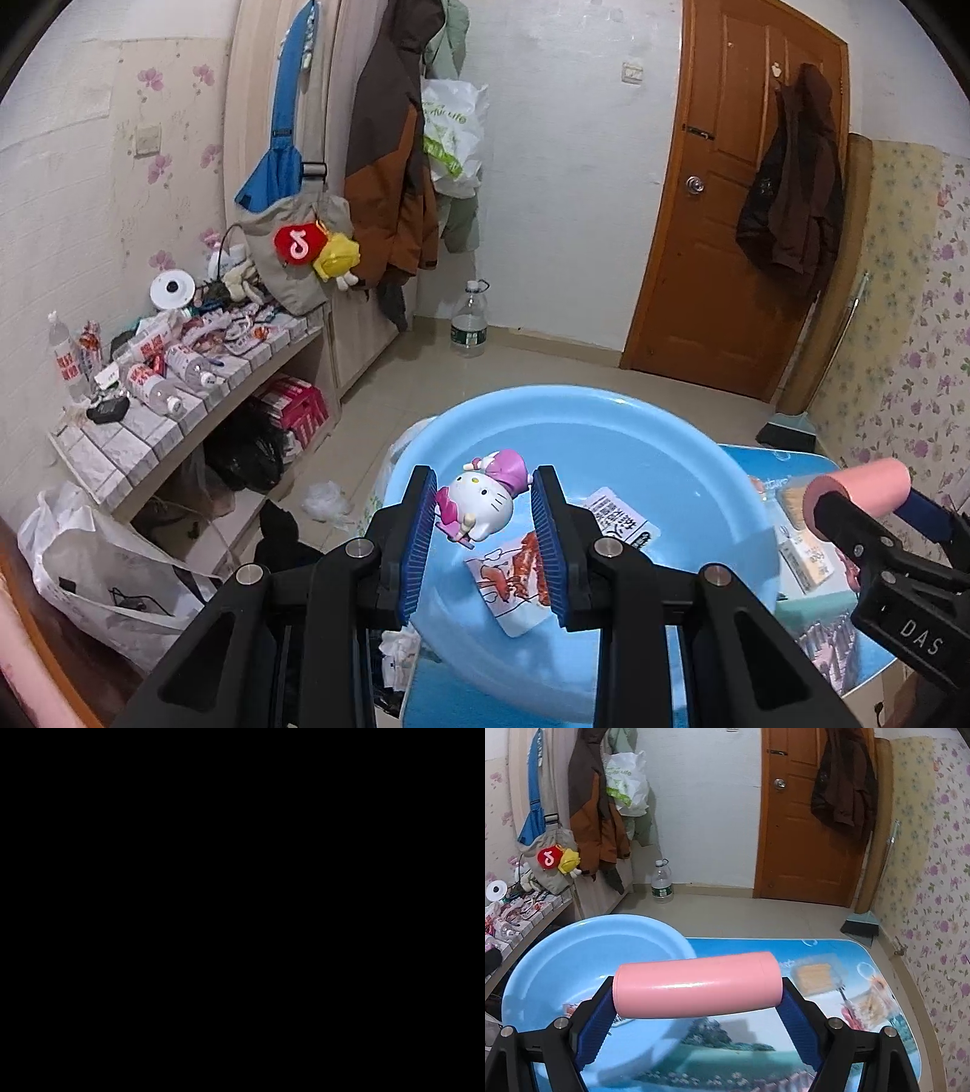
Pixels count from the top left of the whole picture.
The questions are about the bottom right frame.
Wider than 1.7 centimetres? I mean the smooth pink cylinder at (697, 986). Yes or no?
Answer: Yes.
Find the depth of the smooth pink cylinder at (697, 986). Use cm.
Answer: I'd say 10 centimetres.
